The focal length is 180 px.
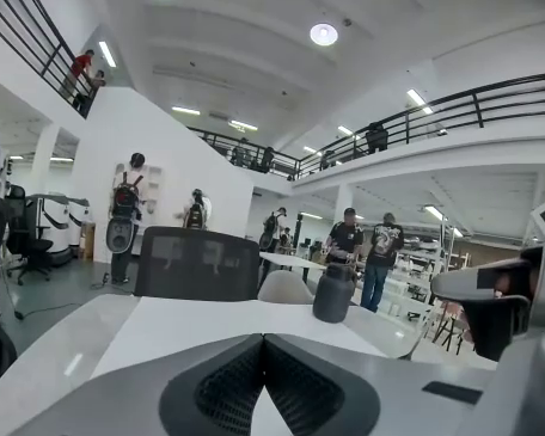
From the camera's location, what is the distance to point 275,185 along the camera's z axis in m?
5.070

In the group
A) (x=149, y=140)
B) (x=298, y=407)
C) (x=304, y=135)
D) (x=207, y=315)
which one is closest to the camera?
(x=298, y=407)

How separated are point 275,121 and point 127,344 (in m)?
6.626

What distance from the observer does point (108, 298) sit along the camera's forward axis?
396 mm

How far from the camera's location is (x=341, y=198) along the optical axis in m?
3.545

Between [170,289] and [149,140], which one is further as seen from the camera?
[149,140]

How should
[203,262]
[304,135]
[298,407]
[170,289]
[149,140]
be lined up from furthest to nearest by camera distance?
[304,135]
[149,140]
[203,262]
[170,289]
[298,407]

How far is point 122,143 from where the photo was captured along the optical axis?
2621 millimetres

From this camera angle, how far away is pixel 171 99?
5031mm

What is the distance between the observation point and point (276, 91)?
4.807 meters

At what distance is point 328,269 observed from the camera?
0.622m

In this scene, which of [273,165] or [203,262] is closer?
[203,262]

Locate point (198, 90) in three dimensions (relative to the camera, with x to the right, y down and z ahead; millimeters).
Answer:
(-2144, -3976, 4826)

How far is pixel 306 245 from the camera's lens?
5677 millimetres

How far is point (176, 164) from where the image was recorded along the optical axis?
306.0 centimetres

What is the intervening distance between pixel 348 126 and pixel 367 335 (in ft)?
18.961

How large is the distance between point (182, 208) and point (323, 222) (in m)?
4.440

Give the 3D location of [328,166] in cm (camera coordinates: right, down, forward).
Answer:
(137.0, -129.3, 441.3)

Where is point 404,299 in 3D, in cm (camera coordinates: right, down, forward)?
(258.0, 146.5, 282.3)

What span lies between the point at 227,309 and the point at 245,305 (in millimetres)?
86

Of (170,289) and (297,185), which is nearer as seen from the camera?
(170,289)

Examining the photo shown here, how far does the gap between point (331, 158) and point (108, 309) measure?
460.5 centimetres

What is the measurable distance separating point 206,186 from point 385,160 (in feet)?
10.220
